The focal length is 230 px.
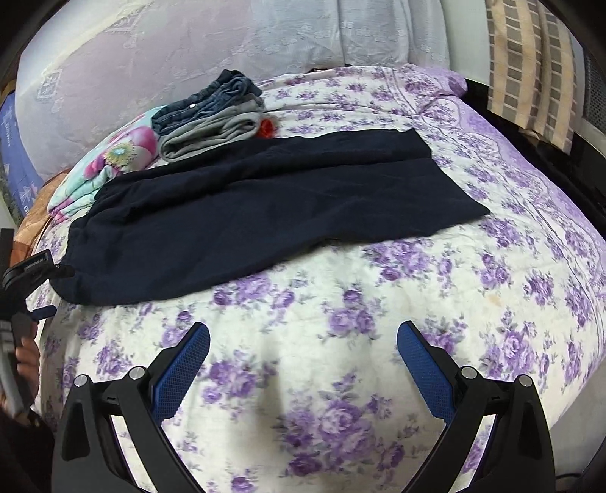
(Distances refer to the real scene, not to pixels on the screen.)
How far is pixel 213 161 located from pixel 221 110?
0.380ft

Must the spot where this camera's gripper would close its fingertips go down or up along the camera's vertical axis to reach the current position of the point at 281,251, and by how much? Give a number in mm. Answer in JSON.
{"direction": "up", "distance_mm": 43}

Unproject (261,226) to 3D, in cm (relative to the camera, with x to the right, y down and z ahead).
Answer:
(-5.0, -3.7, 26.6)

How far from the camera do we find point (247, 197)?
307 mm

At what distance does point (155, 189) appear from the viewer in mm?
323

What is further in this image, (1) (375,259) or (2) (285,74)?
(2) (285,74)

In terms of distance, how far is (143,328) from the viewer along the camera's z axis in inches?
7.66

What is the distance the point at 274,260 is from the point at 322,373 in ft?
0.378

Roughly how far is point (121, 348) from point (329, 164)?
1.218 ft

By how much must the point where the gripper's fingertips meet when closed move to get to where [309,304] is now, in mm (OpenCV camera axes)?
(3, 2, 64)

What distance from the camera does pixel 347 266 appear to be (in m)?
0.219

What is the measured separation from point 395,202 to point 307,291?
6.61 inches

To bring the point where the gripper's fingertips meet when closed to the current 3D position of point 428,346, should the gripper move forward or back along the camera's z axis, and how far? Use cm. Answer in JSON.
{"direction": "back", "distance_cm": 4.5}

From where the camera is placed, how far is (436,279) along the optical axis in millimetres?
198

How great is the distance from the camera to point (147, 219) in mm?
310

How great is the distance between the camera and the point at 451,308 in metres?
0.175

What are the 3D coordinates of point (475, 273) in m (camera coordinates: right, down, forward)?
(0.174, 0.015, 0.191)

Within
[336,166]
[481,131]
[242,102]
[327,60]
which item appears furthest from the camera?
[327,60]

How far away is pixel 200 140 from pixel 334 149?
0.274 metres

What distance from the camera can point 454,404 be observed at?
0.182 ft

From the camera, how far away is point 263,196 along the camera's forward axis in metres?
0.303

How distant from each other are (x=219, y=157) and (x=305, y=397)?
1.351ft

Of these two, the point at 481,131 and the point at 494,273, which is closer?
the point at 494,273

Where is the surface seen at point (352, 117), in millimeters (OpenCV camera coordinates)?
(125, -369, 525)

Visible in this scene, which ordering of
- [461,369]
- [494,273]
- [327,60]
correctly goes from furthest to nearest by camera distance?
[327,60], [494,273], [461,369]

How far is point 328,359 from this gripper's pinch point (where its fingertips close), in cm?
5.0

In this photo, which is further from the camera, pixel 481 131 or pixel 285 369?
pixel 481 131
